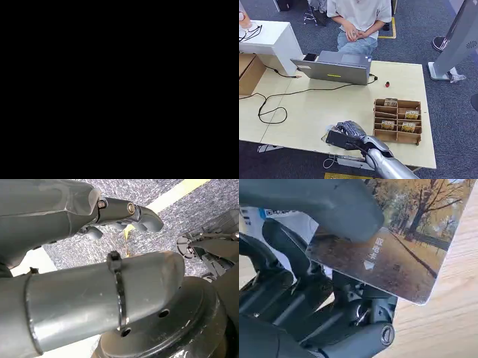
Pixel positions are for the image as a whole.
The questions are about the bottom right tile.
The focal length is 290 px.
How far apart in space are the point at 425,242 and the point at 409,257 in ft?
0.03

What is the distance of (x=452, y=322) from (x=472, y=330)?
0.03 meters

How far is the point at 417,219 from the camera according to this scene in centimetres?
12.6

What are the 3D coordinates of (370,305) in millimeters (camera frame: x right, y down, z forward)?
(6, 17, 130)

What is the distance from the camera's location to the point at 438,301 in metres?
0.29

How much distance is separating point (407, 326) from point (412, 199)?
7.70 inches

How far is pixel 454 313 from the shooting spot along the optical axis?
30.6 cm

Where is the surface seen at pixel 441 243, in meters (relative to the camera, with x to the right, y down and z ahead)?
(0.036, -0.011, 0.124)

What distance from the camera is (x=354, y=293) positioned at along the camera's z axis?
0.13 m

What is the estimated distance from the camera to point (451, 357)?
342 mm

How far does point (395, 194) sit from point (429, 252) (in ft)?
0.10

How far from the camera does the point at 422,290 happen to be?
0.12m

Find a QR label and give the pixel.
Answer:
(262, 214)

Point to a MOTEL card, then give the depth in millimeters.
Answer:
[413, 208], 127 millimeters

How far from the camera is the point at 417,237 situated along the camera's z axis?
0.12 m

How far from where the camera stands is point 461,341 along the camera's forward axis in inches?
13.03
